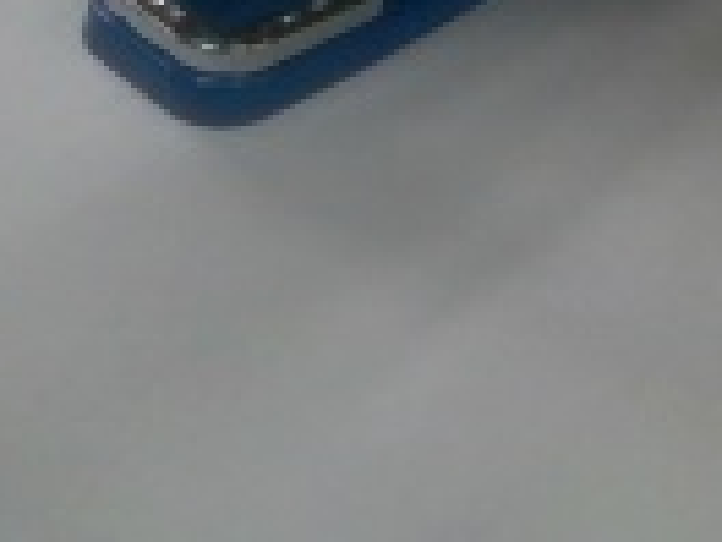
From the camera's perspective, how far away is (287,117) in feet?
0.827

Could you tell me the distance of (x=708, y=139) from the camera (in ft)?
0.836

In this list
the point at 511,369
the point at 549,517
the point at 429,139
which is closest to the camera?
the point at 549,517

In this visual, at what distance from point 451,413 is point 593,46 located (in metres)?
0.117

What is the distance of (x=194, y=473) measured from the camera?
18.5 centimetres

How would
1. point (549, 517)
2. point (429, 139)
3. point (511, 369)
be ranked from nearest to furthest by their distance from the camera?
point (549, 517) < point (511, 369) < point (429, 139)

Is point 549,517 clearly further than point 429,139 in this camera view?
No

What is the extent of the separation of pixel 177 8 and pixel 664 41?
114 millimetres

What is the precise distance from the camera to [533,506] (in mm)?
186

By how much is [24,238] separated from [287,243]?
50 millimetres

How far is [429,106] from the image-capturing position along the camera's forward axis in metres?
0.257

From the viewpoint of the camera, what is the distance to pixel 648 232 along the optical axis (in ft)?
0.763

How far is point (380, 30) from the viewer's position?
264 mm

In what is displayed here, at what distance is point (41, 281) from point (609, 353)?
0.329 ft

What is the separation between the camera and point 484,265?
8.77 inches

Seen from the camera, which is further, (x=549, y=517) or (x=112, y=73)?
(x=112, y=73)

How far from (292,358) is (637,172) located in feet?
0.284

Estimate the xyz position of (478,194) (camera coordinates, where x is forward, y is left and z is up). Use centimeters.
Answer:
(23.7, -2.2, 1.5)

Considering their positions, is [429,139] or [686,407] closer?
[686,407]

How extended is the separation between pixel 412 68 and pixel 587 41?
4.4 cm

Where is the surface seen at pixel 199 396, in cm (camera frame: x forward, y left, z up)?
(19.6, 2.7, -2.0)

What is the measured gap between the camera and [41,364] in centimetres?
19.8

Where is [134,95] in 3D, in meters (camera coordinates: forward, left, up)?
(0.254, 0.050, 0.038)
